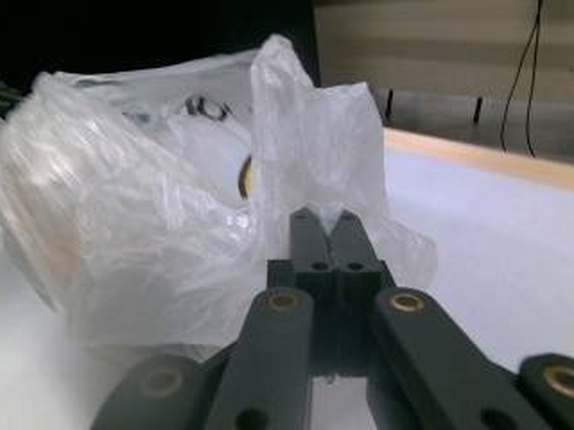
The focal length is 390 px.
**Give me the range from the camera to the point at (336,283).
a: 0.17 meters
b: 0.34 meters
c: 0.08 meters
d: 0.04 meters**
c

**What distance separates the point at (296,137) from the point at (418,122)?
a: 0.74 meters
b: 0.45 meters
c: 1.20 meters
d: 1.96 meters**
d

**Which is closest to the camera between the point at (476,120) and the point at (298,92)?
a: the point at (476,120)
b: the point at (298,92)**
b

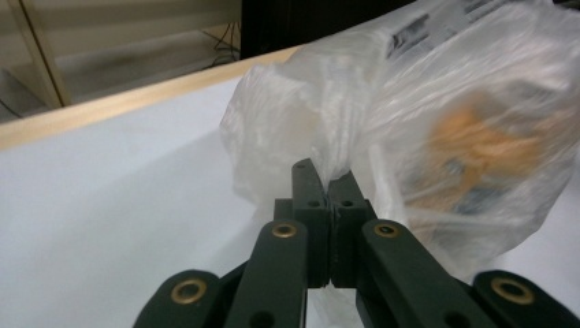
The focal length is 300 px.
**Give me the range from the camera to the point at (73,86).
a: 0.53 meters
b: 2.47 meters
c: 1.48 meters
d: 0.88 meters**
c

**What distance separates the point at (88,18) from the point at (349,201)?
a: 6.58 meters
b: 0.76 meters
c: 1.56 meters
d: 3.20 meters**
c

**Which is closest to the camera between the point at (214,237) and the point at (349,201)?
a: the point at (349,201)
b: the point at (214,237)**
a

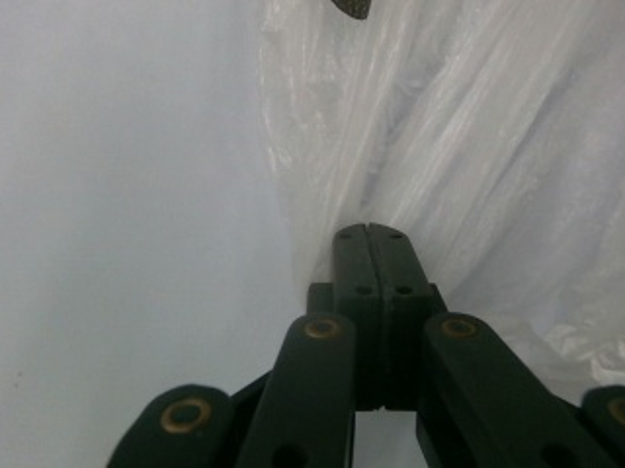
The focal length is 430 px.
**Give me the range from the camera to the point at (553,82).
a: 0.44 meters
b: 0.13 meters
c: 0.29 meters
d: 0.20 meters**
b

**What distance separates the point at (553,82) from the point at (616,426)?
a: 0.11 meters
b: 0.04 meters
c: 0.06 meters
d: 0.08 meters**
a

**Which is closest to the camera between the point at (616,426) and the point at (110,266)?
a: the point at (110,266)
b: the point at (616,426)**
b

